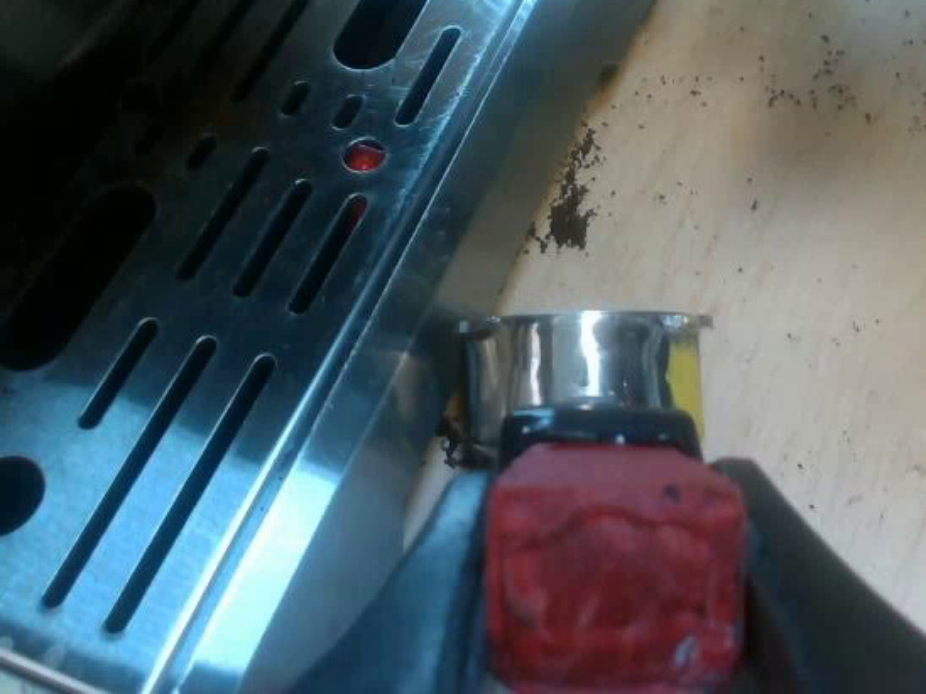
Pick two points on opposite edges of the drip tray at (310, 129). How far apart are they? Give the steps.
Actual span ≈ 13.4 cm
Opposite edges: (14, 125), (454, 325)
Span in the image = sqrt((454 - 14)^2 + (325 - 125)^2) = 483 px
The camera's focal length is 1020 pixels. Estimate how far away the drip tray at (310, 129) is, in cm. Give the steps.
Distance from the camera = focal length * actual span / span in the image = 1020 * 13.4 / 483 = 28.3 cm
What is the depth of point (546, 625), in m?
0.087
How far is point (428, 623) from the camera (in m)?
0.085
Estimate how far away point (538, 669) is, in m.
0.086
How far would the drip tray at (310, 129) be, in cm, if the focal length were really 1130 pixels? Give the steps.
Distance from the camera = focal length * actual span / span in the image = 1130 * 13.4 / 483 = 31.3 cm
